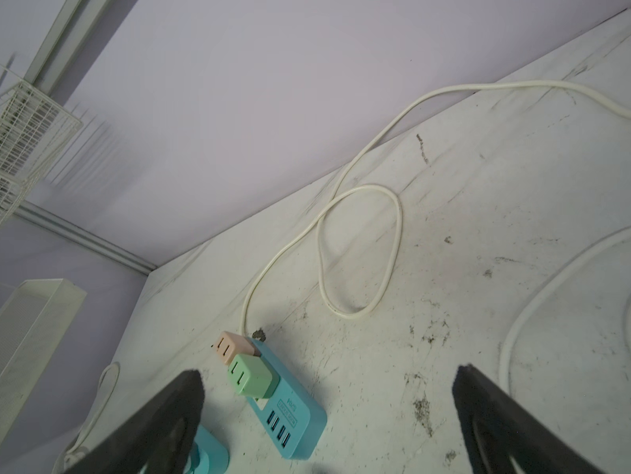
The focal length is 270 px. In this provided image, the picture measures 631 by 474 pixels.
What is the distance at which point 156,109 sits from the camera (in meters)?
0.479

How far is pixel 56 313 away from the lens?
56.1 centimetres

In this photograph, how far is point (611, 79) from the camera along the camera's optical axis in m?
0.281

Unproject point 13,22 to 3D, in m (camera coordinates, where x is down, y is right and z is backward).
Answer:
(-0.288, -0.431, -0.388)

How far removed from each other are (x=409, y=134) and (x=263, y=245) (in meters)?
0.332

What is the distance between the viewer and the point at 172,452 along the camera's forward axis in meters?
0.084

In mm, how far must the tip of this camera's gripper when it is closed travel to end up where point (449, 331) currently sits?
219

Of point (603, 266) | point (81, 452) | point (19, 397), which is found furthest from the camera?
point (81, 452)

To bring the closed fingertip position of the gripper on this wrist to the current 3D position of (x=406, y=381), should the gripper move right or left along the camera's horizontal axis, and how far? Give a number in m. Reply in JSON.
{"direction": "right", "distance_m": 0.088}

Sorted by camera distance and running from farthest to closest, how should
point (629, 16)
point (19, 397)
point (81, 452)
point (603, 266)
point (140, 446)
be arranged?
point (81, 452) → point (19, 397) → point (629, 16) → point (603, 266) → point (140, 446)

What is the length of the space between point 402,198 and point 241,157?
0.336m

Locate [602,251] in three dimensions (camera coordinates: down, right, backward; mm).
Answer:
(11, 246, -220)

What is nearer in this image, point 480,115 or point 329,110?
point 480,115

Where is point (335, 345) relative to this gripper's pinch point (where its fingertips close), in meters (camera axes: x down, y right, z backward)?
(0.078, 0.022, -0.238)

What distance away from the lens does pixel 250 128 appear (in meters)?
0.497

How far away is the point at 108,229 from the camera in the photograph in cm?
75.0

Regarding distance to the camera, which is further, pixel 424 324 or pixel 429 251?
pixel 429 251

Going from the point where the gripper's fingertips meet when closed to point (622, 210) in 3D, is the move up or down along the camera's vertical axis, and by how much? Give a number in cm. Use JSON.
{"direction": "up", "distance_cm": 7.0}

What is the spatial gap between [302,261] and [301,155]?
0.212 m

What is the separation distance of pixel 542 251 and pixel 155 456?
12.47 inches

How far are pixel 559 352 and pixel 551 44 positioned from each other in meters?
0.416

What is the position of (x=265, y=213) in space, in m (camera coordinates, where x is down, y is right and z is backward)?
(-0.051, -0.111, -0.597)

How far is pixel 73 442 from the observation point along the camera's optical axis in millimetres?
609

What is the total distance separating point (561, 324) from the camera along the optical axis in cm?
21.6

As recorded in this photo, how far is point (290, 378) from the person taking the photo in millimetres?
329

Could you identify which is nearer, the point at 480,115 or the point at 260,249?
the point at 480,115

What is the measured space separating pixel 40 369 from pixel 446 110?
86.0 centimetres
